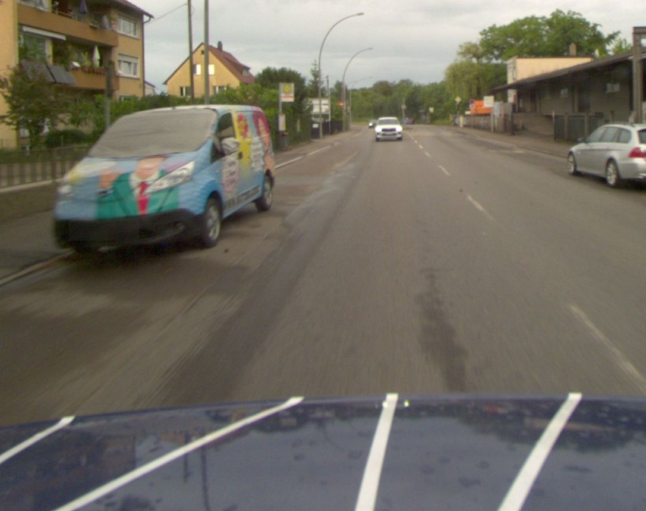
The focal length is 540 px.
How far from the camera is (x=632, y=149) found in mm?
10157

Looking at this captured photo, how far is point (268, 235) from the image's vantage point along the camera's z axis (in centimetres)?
820

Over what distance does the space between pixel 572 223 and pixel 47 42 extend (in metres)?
28.8

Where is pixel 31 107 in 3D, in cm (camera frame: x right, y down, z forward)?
(-1189, -616, 2331)

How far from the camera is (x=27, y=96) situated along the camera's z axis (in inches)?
929

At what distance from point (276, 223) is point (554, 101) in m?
42.4

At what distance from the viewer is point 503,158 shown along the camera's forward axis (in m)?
19.8

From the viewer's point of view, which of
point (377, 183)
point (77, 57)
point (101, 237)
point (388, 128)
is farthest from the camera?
point (388, 128)

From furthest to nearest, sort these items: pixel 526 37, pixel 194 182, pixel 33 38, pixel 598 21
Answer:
pixel 526 37, pixel 598 21, pixel 33 38, pixel 194 182

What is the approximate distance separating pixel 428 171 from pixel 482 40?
213ft

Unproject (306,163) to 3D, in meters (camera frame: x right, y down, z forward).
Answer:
(-0.57, -3.54, 21.01)

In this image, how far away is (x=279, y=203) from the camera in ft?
36.6

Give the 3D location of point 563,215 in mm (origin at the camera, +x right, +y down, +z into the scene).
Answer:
(3990, -609, 8647)

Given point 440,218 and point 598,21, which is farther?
point 598,21

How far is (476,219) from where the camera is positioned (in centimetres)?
847

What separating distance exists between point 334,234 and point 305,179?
737 centimetres

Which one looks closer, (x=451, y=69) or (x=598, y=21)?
(x=598, y=21)

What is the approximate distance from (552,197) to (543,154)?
12.3m

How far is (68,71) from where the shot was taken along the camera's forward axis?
95.3 feet

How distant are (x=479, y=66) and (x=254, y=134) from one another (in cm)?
7060

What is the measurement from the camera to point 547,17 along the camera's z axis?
6144cm

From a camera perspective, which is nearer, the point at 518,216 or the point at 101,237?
the point at 101,237

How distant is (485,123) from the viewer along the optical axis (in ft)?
169
